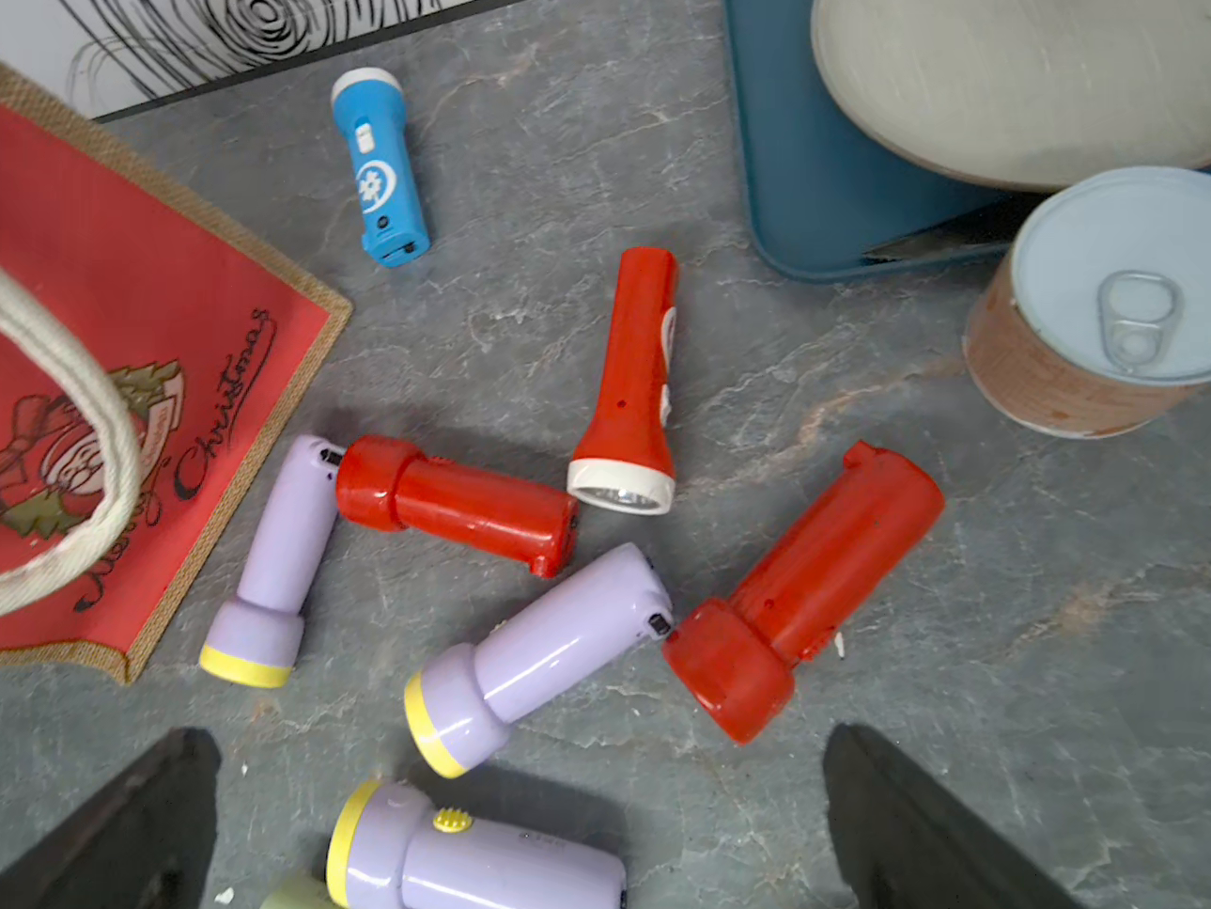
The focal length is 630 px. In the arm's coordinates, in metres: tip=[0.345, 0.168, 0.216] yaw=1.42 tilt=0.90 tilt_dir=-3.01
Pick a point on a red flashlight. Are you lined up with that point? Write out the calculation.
Red flashlight: at (802, 591)
Where the gripper would land if lowered straight down: (683, 706)
Gap right in the image ~ 0.053 m
Gap up in the image ~ 0.039 m
Image right, in the arm's axes = (cos(yaw), sin(yaw)) = (cos(1.42), sin(1.42)) = (0.150, 0.989)
Image up, in the arm's axes = (-sin(yaw), cos(yaw)) = (-0.989, 0.150)
Move = gap right * image right + gap up * image up = 0.053 * (0.150, 0.989) + 0.039 * (-0.989, 0.150) = (-0.031, 0.058) m
Target = tip + move = (0.345, 0.168) + (-0.031, 0.058) = (0.314, 0.226) m
Length of the move = sqrt((-0.031)**2 + 0.058**2) = 0.066 m
Lined up (within 0.02 m)? 0.066 >= 0.02, so no
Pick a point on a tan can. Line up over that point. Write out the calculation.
Tan can: at (1136, 306)
Where the gripper would land if lowered straight down: (683, 706)
Gap right in the image ~ 0.165 m
Gap up in the image ~ 0.118 m
Image right, in the arm's axes = (cos(yaw), sin(yaw)) = (cos(1.42), sin(1.42)) = (0.150, 0.989)
Image up, in the arm's axes = (-sin(yaw), cos(yaw)) = (-0.989, 0.150)
Move = gap right * image right + gap up * image up = 0.165 * (0.150, 0.989) + 0.118 * (-0.989, 0.150) = (-0.092, 0.181) m
Target = tip + move = (0.345, 0.168) + (-0.092, 0.181) = (0.253, 0.349) m
Length of the move = sqrt((-0.092)**2 + 0.181**2) = 0.203 m
Lined up to begin with (within 0.02 m)? 0.203 >= 0.02, so no
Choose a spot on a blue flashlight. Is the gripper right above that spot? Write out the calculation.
Blue flashlight: at (377, 166)
Where the gripper would land if lowered straight down: (683, 706)
Gap right in the image ~ -0.156 m
Gap up in the image ~ 0.281 m
Image right, in the arm's axes = (cos(yaw), sin(yaw)) = (cos(1.42), sin(1.42)) = (0.150, 0.989)
Image up, in the arm's axes = (-sin(yaw), cos(yaw)) = (-0.989, 0.150)
Move = gap right * image right + gap up * image up = -0.156 * (0.150, 0.989) + 0.281 * (-0.989, 0.150) = (-0.301, -0.112) m
Target = tip + move = (0.345, 0.168) + (-0.301, -0.112) = (0.044, 0.056) m
Length of the move = sqrt((-0.301)**2 + (-0.112)**2) = 0.321 m
Lined up (within 0.02 m)? 0.321 >= 0.02, so no
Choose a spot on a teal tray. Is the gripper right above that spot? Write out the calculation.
Teal tray: at (792, 160)
Where the gripper would land if lowered straight down: (683, 706)
Gap right in the image ~ 0.077 m
Gap up in the image ~ 0.242 m
Image right, in the arm's axes = (cos(yaw), sin(yaw)) = (cos(1.42), sin(1.42)) = (0.150, 0.989)
Image up, in the arm's axes = (-sin(yaw), cos(yaw)) = (-0.989, 0.150)
Move = gap right * image right + gap up * image up = 0.077 * (0.150, 0.989) + 0.242 * (-0.989, 0.150) = (-0.228, 0.112) m
Target = tip + move = (0.345, 0.168) + (-0.228, 0.112) = (0.117, 0.280) m
Length of the move = sqrt((-0.228)**2 + 0.112**2) = 0.254 m
Lined up (within 0.02 m)? 0.254 >= 0.02, so no
